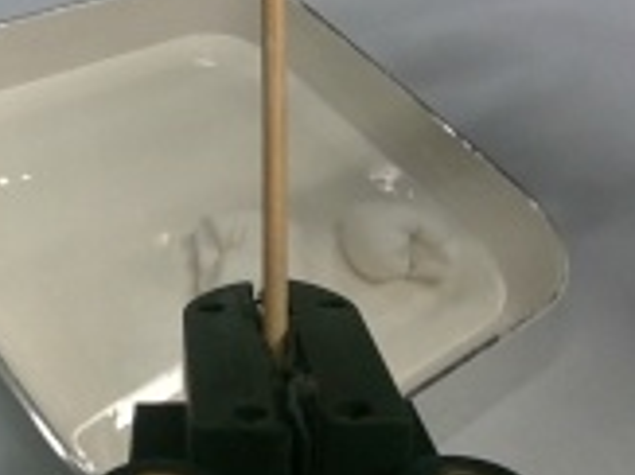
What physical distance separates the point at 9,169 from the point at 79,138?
2.4 centimetres

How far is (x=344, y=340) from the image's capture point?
9.4cm

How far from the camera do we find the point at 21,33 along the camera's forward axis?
234 millimetres

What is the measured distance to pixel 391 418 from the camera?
7.8 cm

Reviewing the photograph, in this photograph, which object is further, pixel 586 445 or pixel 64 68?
pixel 64 68

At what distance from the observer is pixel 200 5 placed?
27.6 centimetres

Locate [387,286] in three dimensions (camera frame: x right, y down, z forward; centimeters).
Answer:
(1.8, 1.3, 23.0)

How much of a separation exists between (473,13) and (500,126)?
0.216 feet

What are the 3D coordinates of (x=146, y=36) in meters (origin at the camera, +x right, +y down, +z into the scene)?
(-0.054, -0.062, 0.265)

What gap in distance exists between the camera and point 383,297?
0.226m

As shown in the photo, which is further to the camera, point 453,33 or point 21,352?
point 453,33

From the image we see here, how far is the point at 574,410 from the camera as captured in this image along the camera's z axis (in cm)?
22.4

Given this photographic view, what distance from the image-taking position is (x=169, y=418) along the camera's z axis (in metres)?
0.086

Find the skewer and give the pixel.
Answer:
(274,99)

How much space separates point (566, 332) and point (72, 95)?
0.154 m

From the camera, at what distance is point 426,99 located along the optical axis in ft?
0.974

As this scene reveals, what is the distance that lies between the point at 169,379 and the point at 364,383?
0.112 metres

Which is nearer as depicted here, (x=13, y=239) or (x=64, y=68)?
(x=13, y=239)
